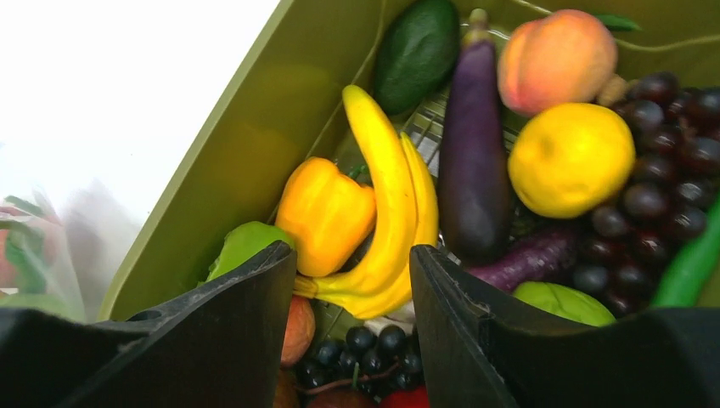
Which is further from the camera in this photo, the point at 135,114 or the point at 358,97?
the point at 135,114

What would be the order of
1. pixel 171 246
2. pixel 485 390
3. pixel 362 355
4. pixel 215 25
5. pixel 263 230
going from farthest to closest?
pixel 215 25 > pixel 362 355 > pixel 263 230 > pixel 171 246 > pixel 485 390

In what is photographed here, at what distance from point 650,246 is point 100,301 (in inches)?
18.84

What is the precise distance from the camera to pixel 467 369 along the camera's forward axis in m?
0.074

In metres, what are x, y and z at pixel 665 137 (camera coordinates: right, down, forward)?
(0.180, -0.038, 0.211)

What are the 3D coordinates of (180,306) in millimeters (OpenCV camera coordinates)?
(-39, 23, 80)

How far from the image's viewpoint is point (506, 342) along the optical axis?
0.056 m

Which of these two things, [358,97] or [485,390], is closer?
[485,390]

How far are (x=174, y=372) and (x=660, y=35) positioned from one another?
1.077 feet

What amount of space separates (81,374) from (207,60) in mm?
418

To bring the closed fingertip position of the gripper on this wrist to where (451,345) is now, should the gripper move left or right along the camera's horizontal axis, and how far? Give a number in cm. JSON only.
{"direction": "right", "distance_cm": 2.5}

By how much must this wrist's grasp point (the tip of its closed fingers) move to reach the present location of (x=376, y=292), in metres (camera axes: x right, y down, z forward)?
(0.016, 0.046, 0.112)

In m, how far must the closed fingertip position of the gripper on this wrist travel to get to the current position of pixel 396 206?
0.104

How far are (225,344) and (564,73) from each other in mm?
261

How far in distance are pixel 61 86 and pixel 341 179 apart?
395 millimetres

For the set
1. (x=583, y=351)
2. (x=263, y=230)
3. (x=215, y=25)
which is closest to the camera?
(x=583, y=351)

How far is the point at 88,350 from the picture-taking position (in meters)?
0.040

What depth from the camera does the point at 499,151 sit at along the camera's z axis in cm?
25.9

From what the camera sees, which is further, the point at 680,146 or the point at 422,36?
the point at 422,36

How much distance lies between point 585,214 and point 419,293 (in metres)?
0.172

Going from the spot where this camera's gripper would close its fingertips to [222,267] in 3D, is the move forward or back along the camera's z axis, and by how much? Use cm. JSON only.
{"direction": "forward", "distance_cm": 7.4}

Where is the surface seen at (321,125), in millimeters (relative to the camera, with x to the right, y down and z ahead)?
(-28, -60, 284)

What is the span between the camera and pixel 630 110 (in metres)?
0.226

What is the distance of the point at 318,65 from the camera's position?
0.240 m

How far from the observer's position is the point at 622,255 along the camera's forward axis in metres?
0.219

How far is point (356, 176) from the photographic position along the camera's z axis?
287 millimetres

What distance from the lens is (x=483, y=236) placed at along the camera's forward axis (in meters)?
0.247
